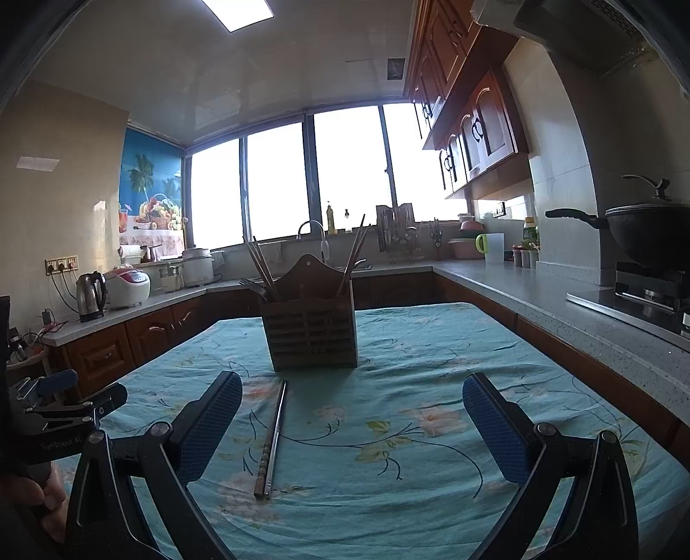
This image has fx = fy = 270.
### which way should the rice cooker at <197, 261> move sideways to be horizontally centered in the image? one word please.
right

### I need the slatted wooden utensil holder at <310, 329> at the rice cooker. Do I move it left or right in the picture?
left

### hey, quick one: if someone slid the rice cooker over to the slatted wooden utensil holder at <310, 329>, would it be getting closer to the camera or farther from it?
closer

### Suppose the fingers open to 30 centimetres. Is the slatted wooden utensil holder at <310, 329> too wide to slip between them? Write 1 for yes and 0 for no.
0

